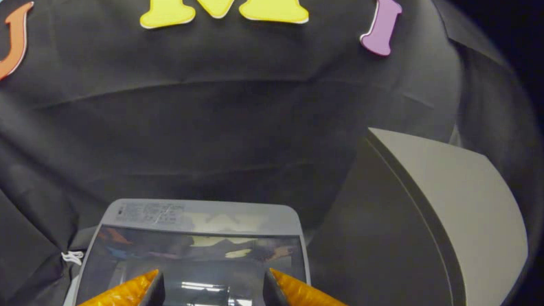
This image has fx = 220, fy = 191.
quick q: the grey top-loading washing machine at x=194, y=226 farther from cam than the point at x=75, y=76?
No
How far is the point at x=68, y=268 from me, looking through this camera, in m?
0.577
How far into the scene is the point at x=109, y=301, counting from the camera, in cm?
6.6
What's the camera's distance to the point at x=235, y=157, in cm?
63.2
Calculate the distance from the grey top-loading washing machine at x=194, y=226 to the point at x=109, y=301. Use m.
0.242
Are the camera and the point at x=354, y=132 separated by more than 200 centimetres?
No
